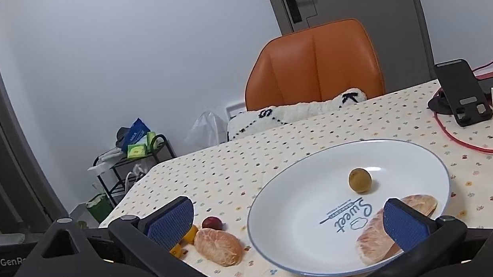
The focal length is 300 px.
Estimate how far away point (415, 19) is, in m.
1.655
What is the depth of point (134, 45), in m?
1.780
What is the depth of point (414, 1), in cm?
161.2
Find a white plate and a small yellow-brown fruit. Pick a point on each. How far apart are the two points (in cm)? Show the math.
White plate: pixel (292, 227), depth ≈ 31.2 cm
Small yellow-brown fruit: pixel (360, 181), depth ≈ 32.2 cm
Offset in the image plane ≈ 9.1 cm
Depth offset = 32.2 - 31.2 = 1.0 cm
Straight-line distance = sqrt(offset in the image plane^2 + depth offset^2) = sqrt(9.1^2 + 1.0^2) = 9.2 cm
